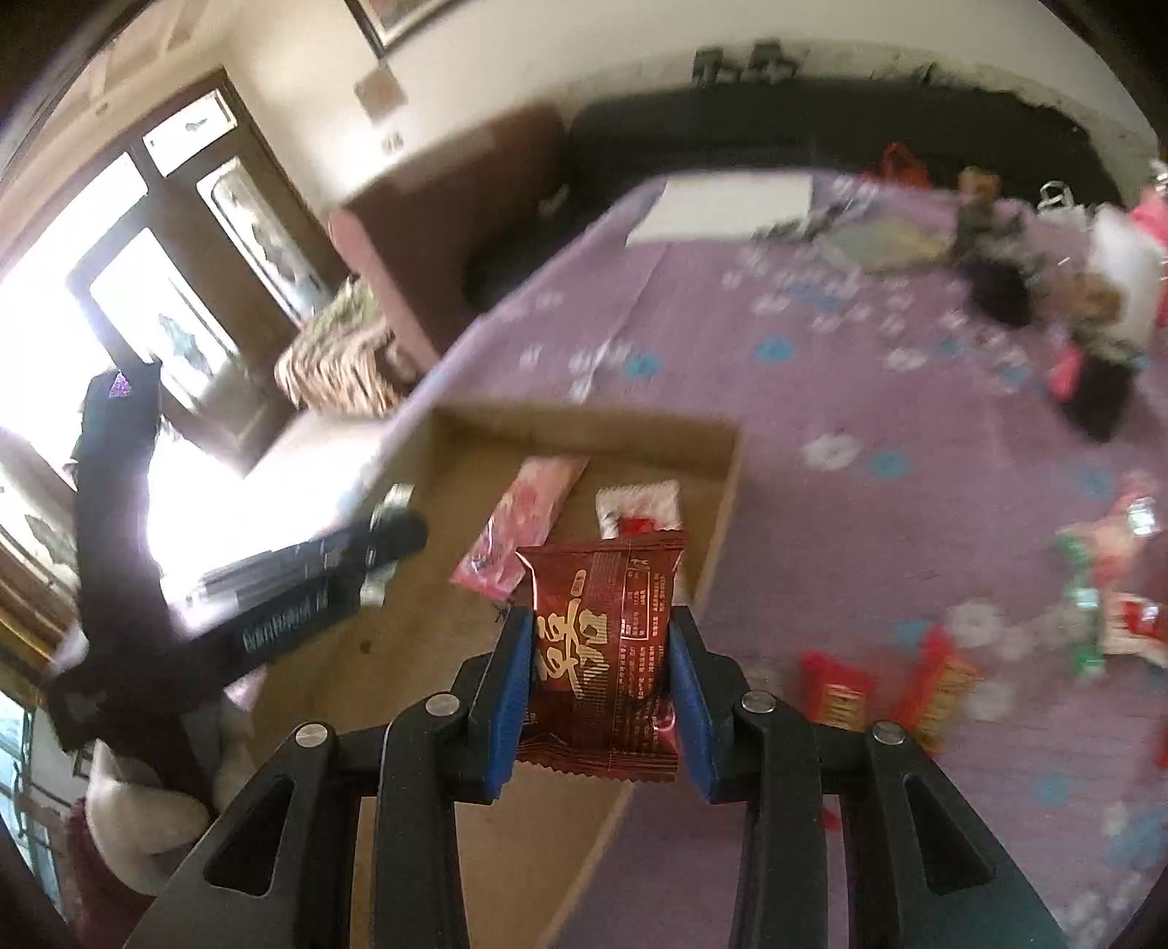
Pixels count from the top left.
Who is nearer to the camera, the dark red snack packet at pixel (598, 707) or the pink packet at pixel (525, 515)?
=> The dark red snack packet.
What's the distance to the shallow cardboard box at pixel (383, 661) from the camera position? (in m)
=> 0.220 m.
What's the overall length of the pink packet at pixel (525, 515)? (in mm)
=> 86 mm.
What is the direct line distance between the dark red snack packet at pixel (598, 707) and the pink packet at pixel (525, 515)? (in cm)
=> 13.5 cm.
